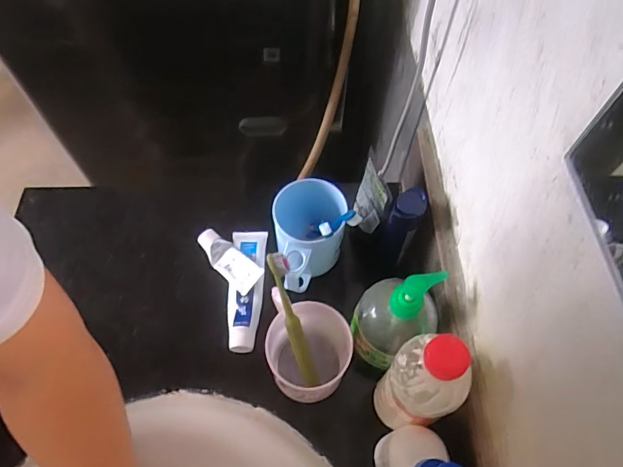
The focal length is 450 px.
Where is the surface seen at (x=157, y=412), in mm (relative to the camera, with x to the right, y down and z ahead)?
(-168, 196, 487)

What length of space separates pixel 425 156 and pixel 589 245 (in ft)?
1.001

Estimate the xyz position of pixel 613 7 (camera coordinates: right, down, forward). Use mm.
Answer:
(147, -110, 217)

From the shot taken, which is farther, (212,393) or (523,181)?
(212,393)

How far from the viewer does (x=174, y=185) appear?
3.268 feet

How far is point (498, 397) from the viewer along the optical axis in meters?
0.363

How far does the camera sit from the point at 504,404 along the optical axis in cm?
35.4

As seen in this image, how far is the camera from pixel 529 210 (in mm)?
307

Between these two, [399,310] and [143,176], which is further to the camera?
[143,176]

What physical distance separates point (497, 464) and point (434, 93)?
382 mm

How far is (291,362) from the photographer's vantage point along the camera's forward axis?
505mm

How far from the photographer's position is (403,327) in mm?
464

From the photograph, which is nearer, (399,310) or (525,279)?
(525,279)

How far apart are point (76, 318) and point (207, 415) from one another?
20.9 cm

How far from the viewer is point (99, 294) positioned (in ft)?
1.825

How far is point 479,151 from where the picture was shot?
39.9cm

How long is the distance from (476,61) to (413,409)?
307mm

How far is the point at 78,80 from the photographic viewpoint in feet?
2.853

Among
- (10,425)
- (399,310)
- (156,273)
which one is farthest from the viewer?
(156,273)

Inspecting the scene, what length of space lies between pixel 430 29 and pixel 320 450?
48.1 centimetres

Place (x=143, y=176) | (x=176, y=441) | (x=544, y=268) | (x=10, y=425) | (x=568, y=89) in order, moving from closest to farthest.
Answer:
(x=568, y=89) < (x=544, y=268) < (x=10, y=425) < (x=176, y=441) < (x=143, y=176)

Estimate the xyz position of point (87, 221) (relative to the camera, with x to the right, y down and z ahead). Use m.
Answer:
(-0.310, -0.017, 0.618)

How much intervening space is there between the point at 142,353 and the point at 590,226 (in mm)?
480
